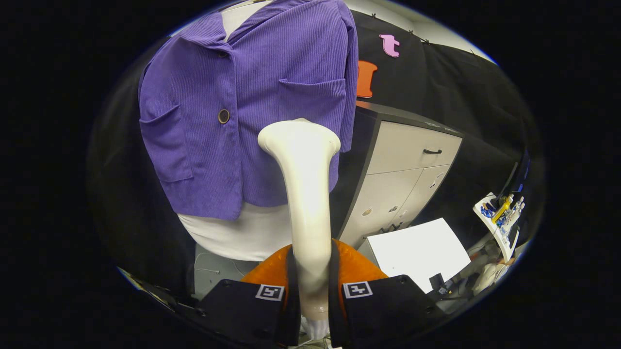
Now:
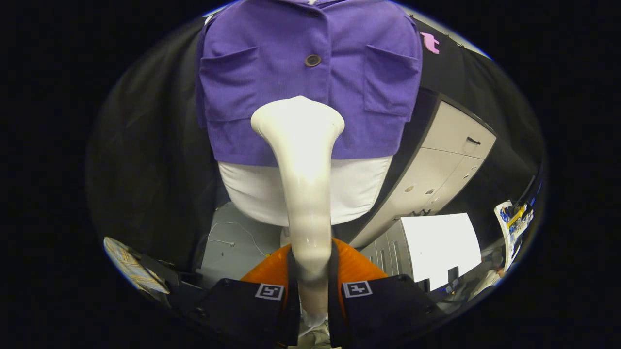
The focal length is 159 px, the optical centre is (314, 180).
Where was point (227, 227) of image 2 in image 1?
[209, 256]
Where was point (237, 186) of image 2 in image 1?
[198, 232]
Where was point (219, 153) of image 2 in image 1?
[175, 207]
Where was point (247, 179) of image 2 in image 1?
[203, 226]
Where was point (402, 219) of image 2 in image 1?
[369, 238]
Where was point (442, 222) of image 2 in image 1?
[416, 232]
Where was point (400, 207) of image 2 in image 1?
[365, 227]
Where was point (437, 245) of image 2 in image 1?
[413, 257]
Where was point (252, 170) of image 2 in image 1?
[204, 220]
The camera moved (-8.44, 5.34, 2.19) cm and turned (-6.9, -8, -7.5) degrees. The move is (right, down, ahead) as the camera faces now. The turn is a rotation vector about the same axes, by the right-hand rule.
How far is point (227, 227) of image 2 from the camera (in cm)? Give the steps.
In image 1: (209, 256)
Lens distortion: too large to triangulate
Estimated depth ~ 109.3 cm
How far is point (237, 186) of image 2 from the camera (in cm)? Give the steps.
In image 1: (198, 232)
Lens distortion: too large to triangulate
Estimated depth ~ 31.3 cm
